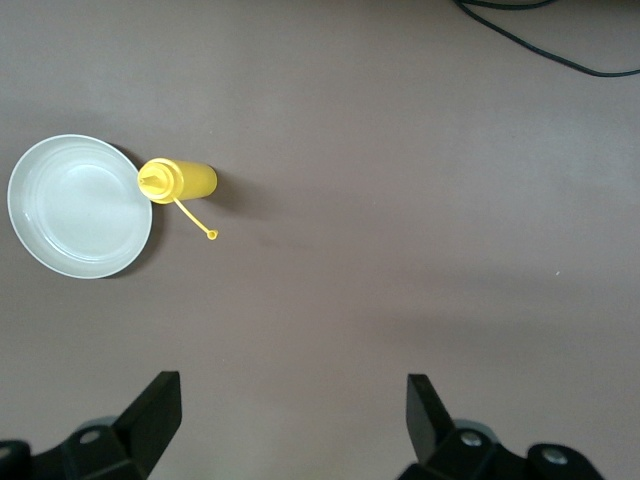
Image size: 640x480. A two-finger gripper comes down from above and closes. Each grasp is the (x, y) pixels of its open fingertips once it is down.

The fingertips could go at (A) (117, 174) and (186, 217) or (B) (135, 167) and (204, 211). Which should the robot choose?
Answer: B

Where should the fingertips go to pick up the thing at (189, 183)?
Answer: [[138, 211], [191, 161]]

